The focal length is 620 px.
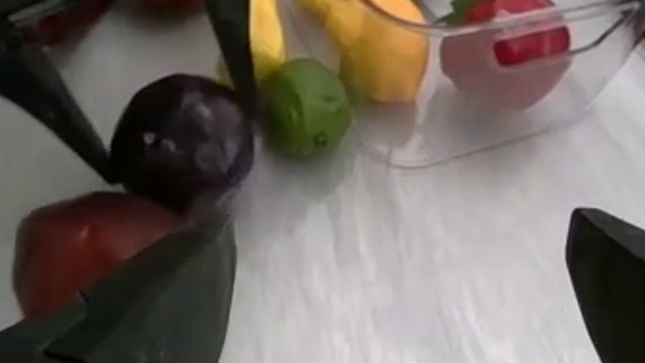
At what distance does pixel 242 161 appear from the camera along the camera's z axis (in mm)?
290

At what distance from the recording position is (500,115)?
324 millimetres

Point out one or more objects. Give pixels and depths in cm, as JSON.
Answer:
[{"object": "green lime", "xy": [305, 106], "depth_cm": 31.0}]

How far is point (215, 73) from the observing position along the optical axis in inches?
14.62

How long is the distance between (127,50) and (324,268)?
0.191 meters

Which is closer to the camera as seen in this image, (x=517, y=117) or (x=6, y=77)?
(x=6, y=77)

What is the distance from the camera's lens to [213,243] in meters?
0.096

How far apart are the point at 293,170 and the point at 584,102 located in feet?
0.546

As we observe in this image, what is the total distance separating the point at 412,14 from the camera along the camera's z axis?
13.27 inches

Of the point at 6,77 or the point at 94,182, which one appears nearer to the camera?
the point at 6,77

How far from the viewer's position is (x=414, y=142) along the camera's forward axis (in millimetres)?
336

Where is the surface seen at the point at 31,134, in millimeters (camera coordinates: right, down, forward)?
(-157, -26, 341)

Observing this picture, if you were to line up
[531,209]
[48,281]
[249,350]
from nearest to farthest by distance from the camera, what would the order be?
[48,281] → [249,350] → [531,209]

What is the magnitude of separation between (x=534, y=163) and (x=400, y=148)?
0.244 ft

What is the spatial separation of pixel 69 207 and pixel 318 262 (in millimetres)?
114

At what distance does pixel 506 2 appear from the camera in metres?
0.306

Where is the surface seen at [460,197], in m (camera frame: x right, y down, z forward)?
(0.072, 0.008, 0.324)

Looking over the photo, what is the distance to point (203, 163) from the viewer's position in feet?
0.918
